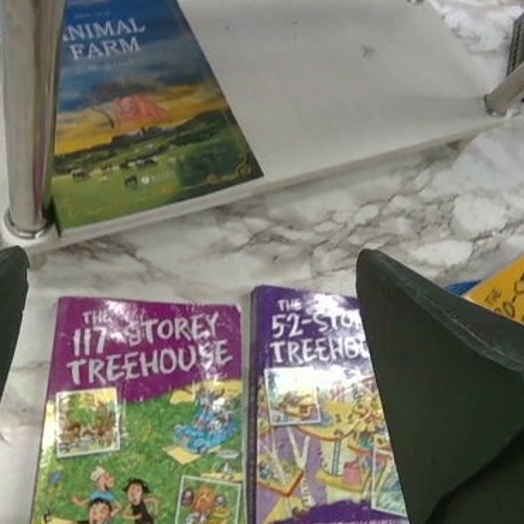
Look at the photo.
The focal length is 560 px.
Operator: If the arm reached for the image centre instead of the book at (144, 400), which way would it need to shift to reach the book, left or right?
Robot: left
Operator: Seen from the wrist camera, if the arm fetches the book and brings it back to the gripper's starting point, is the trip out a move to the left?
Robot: yes
